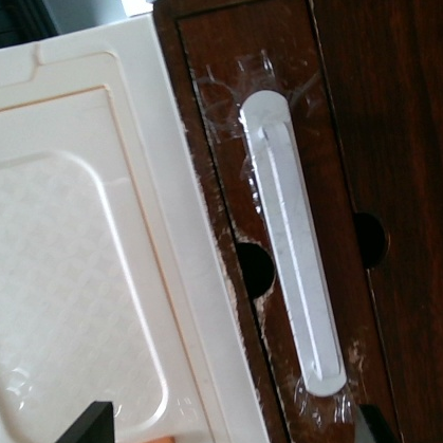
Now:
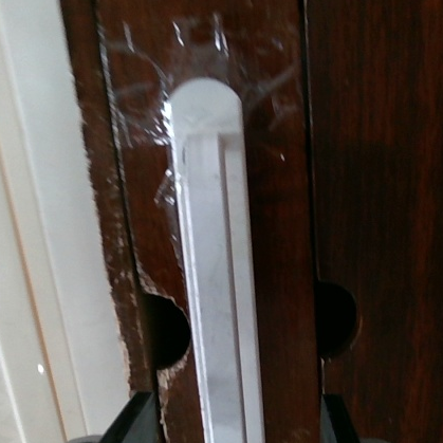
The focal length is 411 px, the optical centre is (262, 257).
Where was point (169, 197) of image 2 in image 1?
[248, 172]
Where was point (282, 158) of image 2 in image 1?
[318, 134]
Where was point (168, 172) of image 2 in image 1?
[246, 156]
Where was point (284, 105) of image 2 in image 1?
[314, 99]
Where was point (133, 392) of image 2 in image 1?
[240, 317]
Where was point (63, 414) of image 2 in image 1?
[188, 349]
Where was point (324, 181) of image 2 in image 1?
[347, 144]
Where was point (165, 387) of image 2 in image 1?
[261, 310]
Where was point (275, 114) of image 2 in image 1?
[309, 106]
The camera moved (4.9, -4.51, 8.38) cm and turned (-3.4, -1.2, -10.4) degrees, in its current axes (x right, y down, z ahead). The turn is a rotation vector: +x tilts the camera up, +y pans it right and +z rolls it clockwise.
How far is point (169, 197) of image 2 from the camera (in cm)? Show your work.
In image 1: (248, 172)
Lens distortion: small
Corrected for the turn = (248, 172) rotated by (3.4, 1.2, 10.4) degrees = (274, 146)
Parallax in x = 274 − 169 = 105 px
Pixels from centre = 274 − 262 = 12 px
Depth = (focal length × move right − pixels from centre × move ahead) / parallax = (411 × 4.9 − 12 × 8.38) / 105 = (2013.9 − 100.56) / 105 = 1913.34 / 105 = 18.2 cm
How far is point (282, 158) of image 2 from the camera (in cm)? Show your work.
In image 1: (318, 134)
Lens distortion: small
Corrected for the turn = (318, 134) rotated by (3.4, 1.2, 10.4) degrees = (352, 120)
Parallax in x = 352 − 282 = 70 px
Pixels from centre = 352 − 262 = 90 px
Depth = (focal length × move right − pixels from centre × move ahead) / parallax = (411 × 4.9 − 90 × 8.38) / 70 = (2013.9 − 754.2) / 70 = 1259.7 / 70 = 18.0 cm
